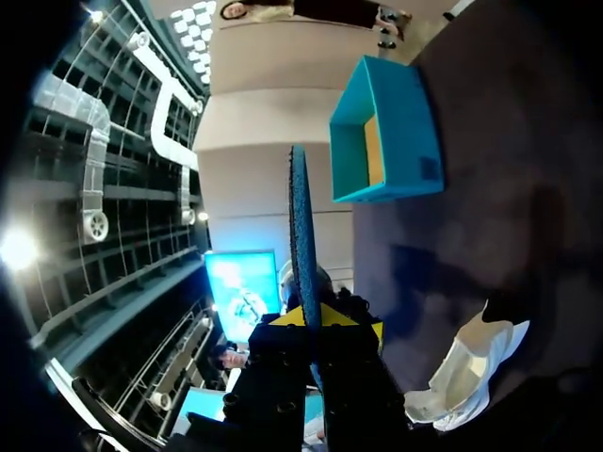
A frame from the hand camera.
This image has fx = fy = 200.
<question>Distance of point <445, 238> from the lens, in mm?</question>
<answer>Around 331 millimetres.</answer>
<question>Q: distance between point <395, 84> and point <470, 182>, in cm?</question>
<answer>Around 23.9 centimetres.</answer>
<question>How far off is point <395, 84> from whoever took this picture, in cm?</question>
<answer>Around 29.3 centimetres.</answer>
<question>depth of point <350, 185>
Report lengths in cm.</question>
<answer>Around 66.3 centimetres.</answer>
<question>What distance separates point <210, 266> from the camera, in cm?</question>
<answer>Around 157.6 centimetres.</answer>
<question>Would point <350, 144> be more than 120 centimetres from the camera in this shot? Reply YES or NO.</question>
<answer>NO.</answer>
